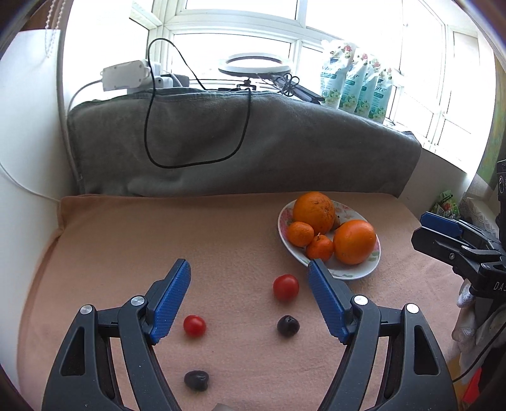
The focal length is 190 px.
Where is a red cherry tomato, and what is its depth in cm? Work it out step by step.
Position in the image: (285, 286)
Edges: (273, 292), (298, 283)
Size in the image = sqrt((298 - 273)**2 + (292 - 283)**2) = 27 px
Actual size ~ 3.1 cm
Distance = focal length * actual size / size in the image = 190 * 3.1 / 27 = 21.8 cm
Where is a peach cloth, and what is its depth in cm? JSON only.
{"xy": [114, 244], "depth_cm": 24.5}
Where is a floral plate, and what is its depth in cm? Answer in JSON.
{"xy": [341, 271], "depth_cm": 23.9}
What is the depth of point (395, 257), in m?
0.28
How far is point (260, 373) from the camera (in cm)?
14.4
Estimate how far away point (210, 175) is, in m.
0.32
